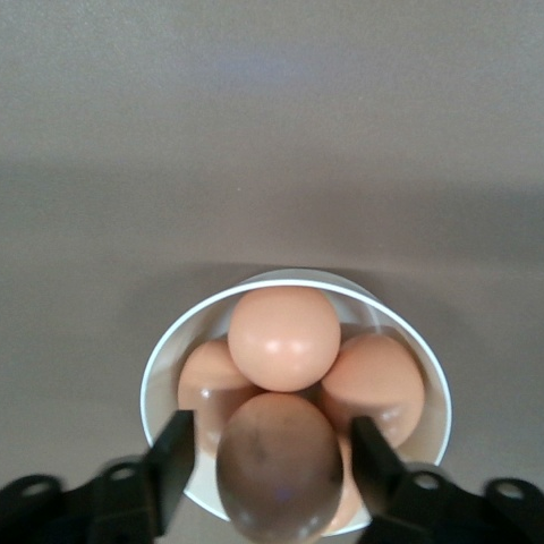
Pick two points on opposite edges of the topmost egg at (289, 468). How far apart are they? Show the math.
Real size ≈ 4.1 cm
Opposite edges: (215, 468), (342, 468)
Size in pixels = 342 − 215 = 127 px
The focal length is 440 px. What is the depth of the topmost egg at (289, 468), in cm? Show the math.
Depth = focal length × real size / size in pixels = 440 × 4.1 / 127 = 14.2 cm
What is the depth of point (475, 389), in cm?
20.9
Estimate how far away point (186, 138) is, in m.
0.176
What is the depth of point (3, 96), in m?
0.174
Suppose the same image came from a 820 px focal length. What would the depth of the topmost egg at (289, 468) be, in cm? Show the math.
Depth = focal length × real size / size in pixels = 820 × 4.1 / 127 = 26.5 cm
